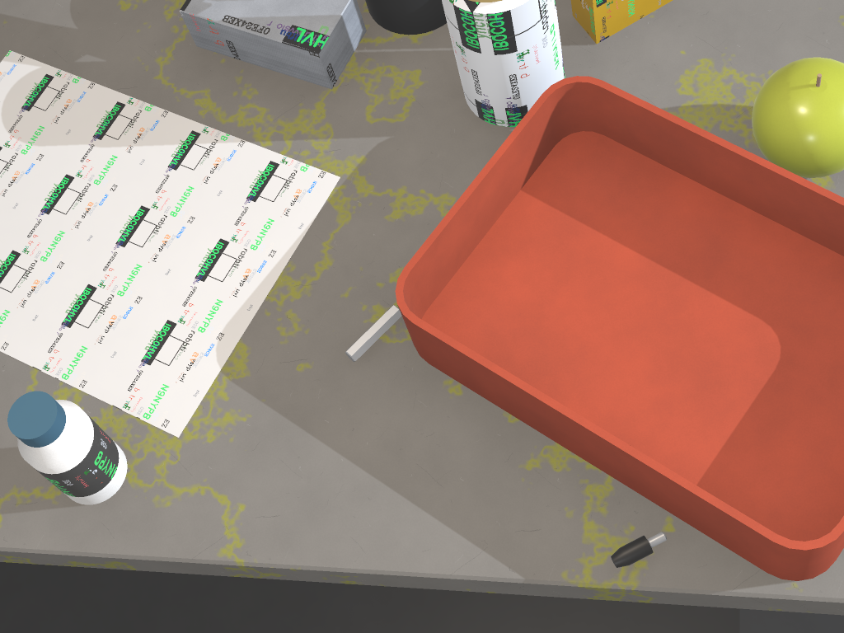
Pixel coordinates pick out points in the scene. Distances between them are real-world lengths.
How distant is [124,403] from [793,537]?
424 millimetres

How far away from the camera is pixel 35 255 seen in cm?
95.9

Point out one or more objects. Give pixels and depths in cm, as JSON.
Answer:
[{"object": "plug", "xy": [636, 550], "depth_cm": 78.4}, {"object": "bin", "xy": [654, 316], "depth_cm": 85.6}]

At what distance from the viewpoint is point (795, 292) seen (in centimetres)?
84.7

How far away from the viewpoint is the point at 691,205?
88.6 centimetres

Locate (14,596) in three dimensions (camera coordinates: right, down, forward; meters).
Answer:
(-0.529, 0.363, 1.792)

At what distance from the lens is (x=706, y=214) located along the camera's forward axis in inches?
34.70

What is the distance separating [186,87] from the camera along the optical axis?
3.291 feet

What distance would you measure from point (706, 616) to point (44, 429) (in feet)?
3.441

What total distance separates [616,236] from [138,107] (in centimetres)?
36.5

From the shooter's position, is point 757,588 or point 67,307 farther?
point 67,307

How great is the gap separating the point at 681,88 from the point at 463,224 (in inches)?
7.43

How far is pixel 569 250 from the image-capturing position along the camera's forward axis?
886mm

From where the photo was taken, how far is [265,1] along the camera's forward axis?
972 millimetres

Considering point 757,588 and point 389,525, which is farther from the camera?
point 389,525

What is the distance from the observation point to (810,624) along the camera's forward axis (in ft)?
5.273

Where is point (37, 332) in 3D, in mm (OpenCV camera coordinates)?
(-259, 11, 930)

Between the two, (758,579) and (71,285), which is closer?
(758,579)
